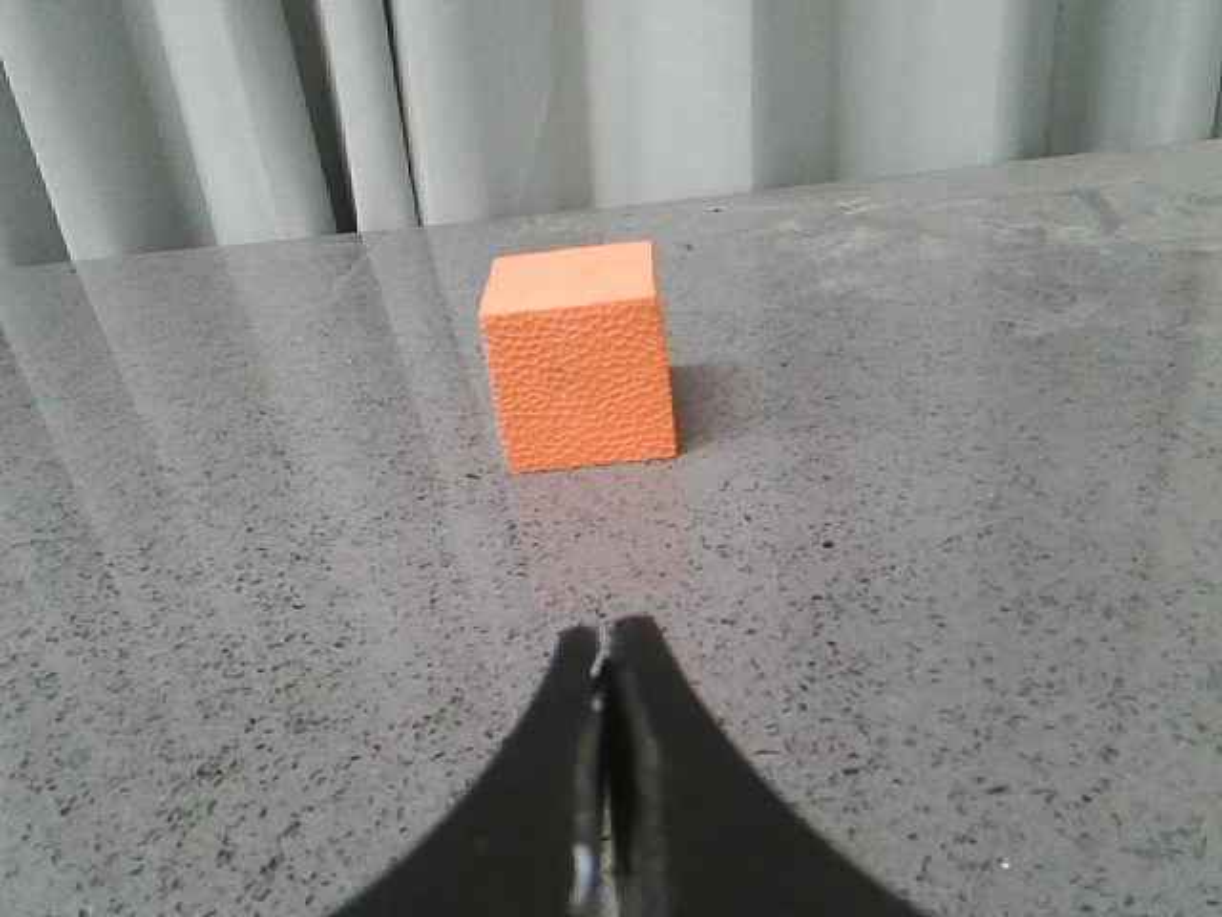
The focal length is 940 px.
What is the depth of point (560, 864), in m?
0.066
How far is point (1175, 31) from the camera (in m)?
0.582
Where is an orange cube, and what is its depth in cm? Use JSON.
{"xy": [569, 316], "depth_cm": 29.8}
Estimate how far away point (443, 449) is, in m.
0.350
